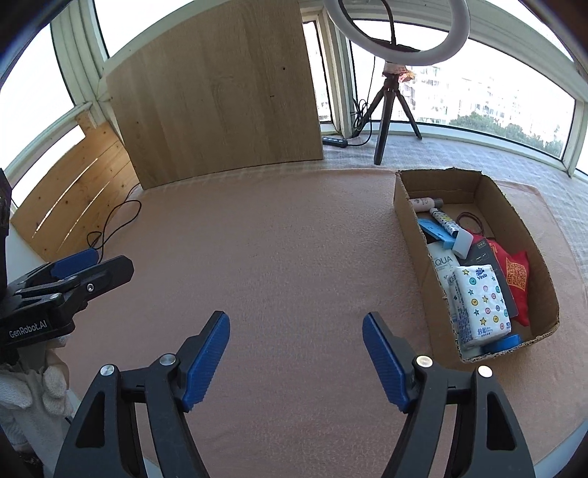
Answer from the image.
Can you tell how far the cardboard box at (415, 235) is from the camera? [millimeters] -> Approximately 236 mm.
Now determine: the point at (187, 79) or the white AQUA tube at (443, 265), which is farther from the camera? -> Farther: the point at (187, 79)
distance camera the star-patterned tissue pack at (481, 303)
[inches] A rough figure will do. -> It's about 6 in away.
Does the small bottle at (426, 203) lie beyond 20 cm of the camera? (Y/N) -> Y
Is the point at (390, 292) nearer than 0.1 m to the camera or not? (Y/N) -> N
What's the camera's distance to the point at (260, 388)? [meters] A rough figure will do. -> About 0.21 m from the camera.
